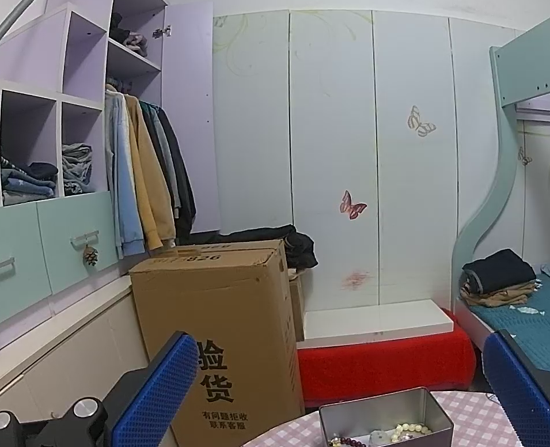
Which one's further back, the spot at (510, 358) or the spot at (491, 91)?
Of the spot at (510, 358) and the spot at (491, 91), the more remote from the camera is the spot at (491, 91).
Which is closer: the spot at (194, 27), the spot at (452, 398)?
Depth-wise, of the spot at (194, 27) and the spot at (452, 398), the nearer is the spot at (452, 398).
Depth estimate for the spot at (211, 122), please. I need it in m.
The range from the camera to the spot at (211, 122) is 1.59 m.
